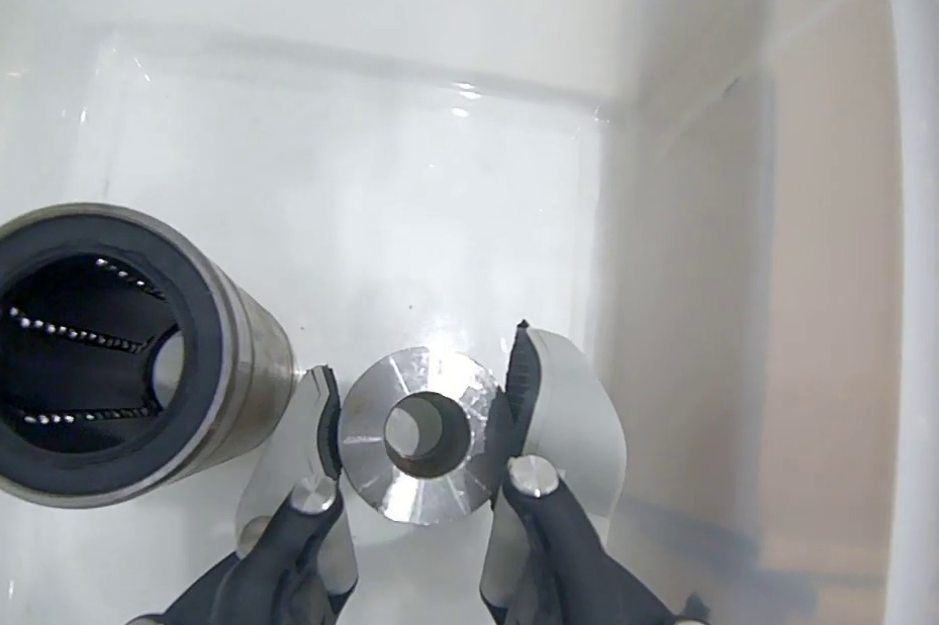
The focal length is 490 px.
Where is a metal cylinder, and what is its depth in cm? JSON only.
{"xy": [97, 363], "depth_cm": 11.2}
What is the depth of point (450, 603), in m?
0.154
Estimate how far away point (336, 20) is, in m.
0.143
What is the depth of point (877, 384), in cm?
7.2
